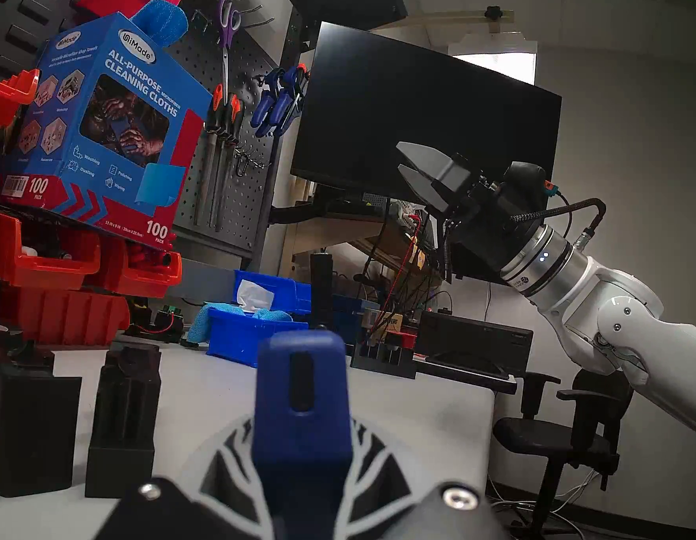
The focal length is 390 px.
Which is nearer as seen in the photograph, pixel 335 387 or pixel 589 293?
pixel 335 387

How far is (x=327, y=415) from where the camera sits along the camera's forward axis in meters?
0.09

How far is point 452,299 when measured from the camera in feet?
8.19

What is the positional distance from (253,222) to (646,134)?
264.4 centimetres

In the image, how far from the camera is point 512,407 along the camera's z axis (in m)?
2.25

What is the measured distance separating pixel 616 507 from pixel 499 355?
1936 millimetres

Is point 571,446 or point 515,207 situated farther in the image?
point 571,446

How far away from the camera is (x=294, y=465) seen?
0.09 metres

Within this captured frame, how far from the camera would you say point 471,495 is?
0.08 metres

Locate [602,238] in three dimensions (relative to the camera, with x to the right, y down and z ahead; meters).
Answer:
(1.567, -0.210, 2.337)

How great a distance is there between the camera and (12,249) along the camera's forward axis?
33.5 centimetres

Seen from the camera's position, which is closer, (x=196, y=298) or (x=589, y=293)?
(x=589, y=293)

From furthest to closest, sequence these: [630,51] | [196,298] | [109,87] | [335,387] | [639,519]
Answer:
[630,51] → [639,519] → [196,298] → [109,87] → [335,387]

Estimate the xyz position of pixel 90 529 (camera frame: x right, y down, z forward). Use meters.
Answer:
(-0.108, 0.108, 0.129)

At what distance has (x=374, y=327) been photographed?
3.952 ft

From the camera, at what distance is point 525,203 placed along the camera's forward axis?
0.42m

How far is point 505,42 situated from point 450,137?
0.65 meters

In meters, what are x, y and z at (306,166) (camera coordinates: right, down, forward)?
(-0.085, -0.223, 0.828)

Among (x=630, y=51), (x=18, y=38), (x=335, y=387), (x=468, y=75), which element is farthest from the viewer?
(x=630, y=51)

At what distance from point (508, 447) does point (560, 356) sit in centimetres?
106.2

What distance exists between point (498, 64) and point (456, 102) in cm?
58.4

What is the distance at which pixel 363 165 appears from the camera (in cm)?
85.0

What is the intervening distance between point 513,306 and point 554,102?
1.68 m
